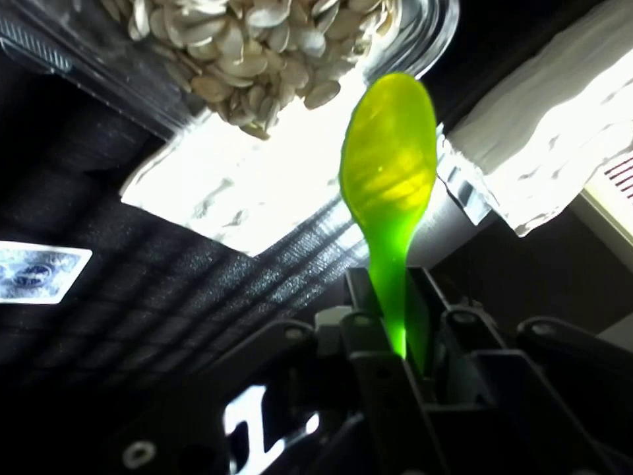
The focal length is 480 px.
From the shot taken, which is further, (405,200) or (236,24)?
(236,24)

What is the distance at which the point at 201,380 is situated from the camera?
100 millimetres

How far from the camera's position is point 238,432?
94mm

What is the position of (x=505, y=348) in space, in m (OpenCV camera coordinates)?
(0.043, 0.025, 0.112)

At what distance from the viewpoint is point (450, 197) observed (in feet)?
1.65

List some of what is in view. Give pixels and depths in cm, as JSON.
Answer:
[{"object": "bright green spoon", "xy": [393, 146], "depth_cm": 14.7}]

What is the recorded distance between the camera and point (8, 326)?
37.0 centimetres

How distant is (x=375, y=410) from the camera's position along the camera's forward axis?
8.6 centimetres

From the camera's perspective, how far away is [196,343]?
21.30 inches

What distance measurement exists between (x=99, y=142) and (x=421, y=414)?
257 mm

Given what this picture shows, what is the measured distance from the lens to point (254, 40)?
221 millimetres

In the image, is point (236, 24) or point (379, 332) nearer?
point (379, 332)

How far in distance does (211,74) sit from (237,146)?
9.6 cm

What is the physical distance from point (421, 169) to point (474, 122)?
220 mm

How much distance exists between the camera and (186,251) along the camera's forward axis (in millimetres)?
398

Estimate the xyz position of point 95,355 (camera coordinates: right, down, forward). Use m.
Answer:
(-0.214, 0.115, 0.461)

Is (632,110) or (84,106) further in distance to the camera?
(632,110)

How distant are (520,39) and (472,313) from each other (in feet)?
0.89
